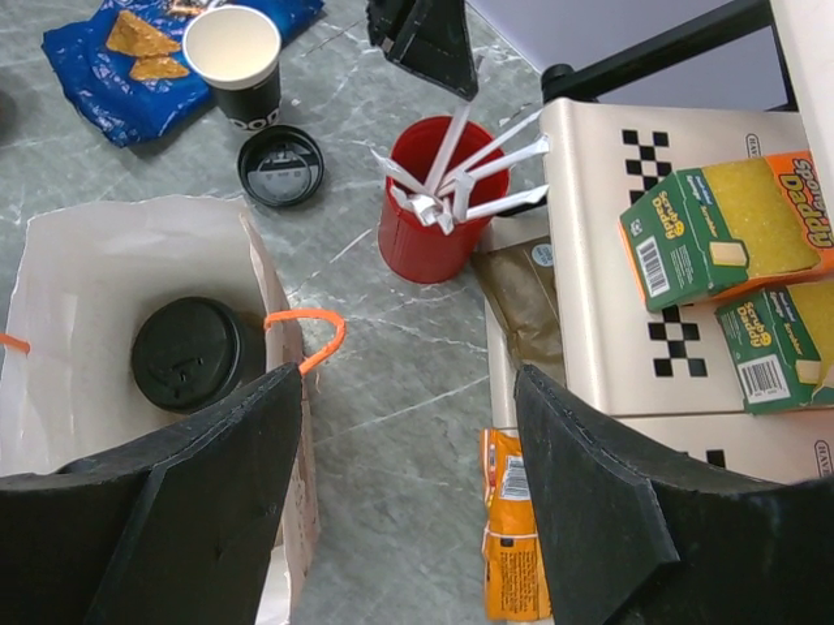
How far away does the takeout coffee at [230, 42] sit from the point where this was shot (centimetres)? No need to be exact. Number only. 49
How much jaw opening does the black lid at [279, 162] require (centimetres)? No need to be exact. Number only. 9
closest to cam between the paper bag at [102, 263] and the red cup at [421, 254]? paper bag
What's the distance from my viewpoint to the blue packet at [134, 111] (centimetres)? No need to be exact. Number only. 55
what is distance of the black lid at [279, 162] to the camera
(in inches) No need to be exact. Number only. 22
